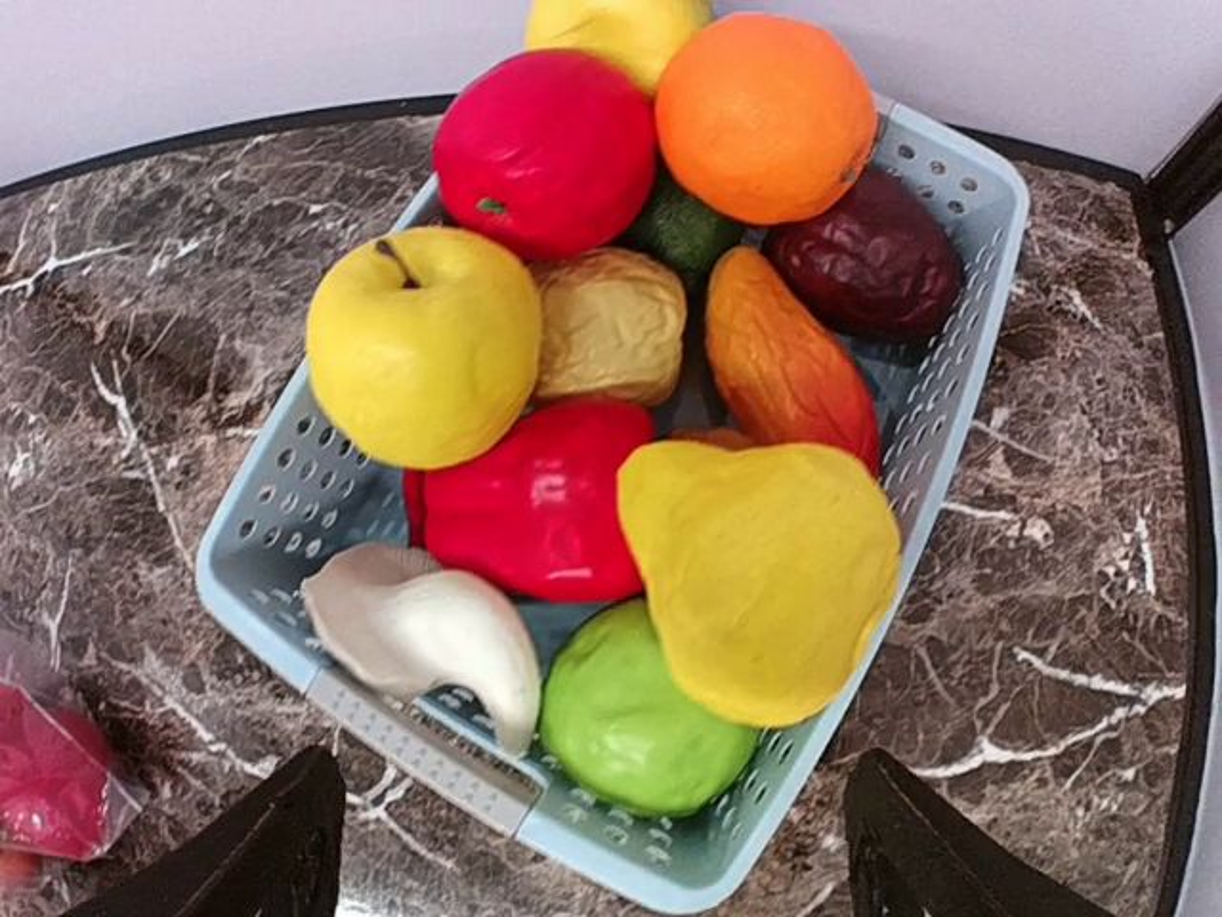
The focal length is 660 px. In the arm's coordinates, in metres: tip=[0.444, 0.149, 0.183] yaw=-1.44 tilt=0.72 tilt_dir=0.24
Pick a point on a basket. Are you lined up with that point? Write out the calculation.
Basket: at (308, 497)
Spot straight below the gripper: (625, 719)
Offset right in the picture ~ -0.123 m
Offset up in the picture ~ 0.074 m
Picture right, in the arm's axes = (cos(yaw), sin(yaw)) = (cos(-1.44), sin(-1.44)) = (0.130, -0.991)
Picture up, in the arm's axes = (-sin(yaw), cos(yaw)) = (0.991, 0.130)
Move = offset right * picture right + offset up * picture up = -0.123 * (0.130, -0.991) + 0.074 * (0.991, 0.130) = (0.057, 0.132) m
Target = tip + move = (0.444, 0.149) + (0.057, 0.132) = (0.501, 0.281) m
Length of the move = sqrt(0.057**2 + 0.132**2) = 0.144 m
Lined up (within 0.02 m)? 0.144 >= 0.02, so no
